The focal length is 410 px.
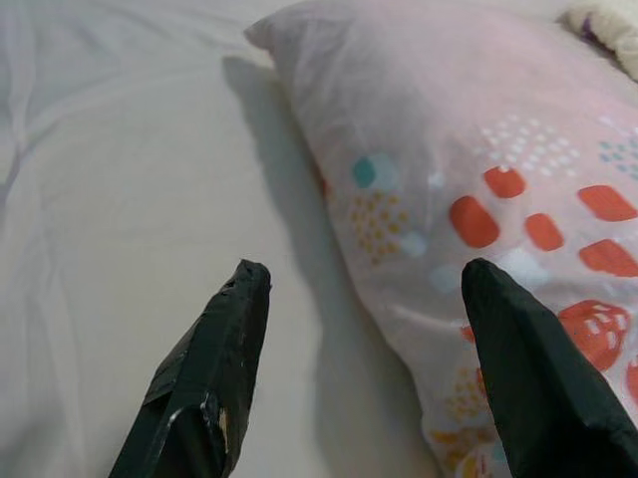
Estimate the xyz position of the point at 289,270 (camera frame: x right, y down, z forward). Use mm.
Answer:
(-28, 29, 353)

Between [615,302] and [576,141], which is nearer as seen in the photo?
[615,302]

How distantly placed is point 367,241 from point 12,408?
0.254 m

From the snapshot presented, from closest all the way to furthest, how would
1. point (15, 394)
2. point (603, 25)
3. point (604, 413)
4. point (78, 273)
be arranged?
point (604, 413)
point (15, 394)
point (78, 273)
point (603, 25)

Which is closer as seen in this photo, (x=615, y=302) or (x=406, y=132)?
(x=615, y=302)

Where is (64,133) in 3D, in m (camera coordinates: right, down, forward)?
(-0.252, -0.101, 0.393)

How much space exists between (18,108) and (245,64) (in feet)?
0.855

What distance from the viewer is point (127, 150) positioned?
0.398 meters

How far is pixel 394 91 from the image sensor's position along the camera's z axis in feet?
1.027

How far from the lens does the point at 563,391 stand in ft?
0.210

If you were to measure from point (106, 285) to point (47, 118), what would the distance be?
21.0 centimetres

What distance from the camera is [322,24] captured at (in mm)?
387

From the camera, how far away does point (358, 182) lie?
312mm

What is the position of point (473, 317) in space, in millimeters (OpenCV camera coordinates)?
(38, 20, 102)

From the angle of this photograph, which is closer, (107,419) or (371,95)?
(107,419)

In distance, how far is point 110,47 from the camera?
19.26 inches

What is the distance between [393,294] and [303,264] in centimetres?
11.0

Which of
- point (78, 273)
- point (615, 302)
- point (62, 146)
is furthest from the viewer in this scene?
point (62, 146)

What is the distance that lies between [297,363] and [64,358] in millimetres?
161

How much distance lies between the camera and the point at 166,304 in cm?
31.2

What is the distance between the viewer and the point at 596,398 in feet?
0.205

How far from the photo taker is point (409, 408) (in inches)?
11.62

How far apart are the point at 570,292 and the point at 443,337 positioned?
0.071 m
